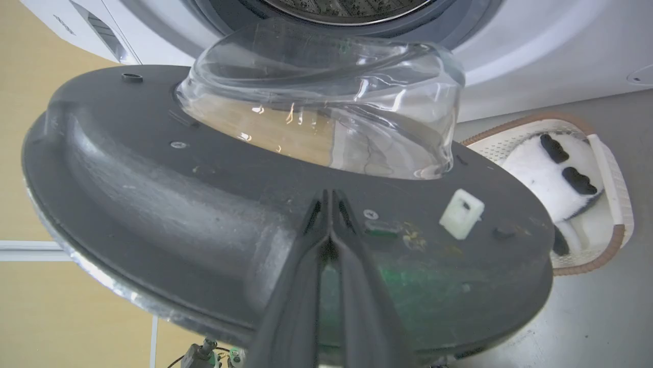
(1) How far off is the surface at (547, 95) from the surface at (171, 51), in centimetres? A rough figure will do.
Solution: 60 cm
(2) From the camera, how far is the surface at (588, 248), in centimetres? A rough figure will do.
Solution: 38 cm
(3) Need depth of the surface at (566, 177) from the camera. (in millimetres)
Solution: 359 mm
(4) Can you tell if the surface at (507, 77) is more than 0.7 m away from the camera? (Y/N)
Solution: N
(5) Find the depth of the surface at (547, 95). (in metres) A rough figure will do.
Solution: 0.40 m
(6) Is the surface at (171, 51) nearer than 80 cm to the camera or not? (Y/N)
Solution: Y
